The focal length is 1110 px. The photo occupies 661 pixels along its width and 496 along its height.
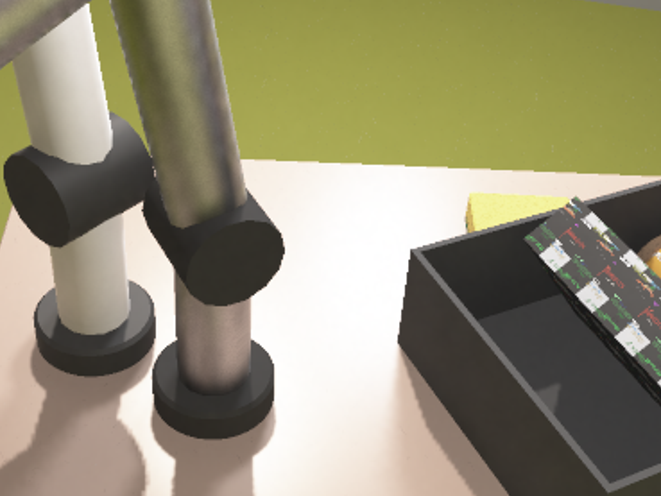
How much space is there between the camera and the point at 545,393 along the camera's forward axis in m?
1.048

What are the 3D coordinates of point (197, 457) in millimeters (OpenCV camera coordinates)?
(-115, 182, 967)

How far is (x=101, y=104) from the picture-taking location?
90.2 centimetres

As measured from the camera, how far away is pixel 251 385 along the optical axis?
3.243ft

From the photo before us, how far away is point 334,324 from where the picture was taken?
3.625ft

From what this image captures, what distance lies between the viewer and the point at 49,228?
0.929 meters

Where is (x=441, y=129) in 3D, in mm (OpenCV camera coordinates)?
(275, -292, 2757)

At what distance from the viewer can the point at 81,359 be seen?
3.319 feet

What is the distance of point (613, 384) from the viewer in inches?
41.82

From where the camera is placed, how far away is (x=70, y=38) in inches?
33.57
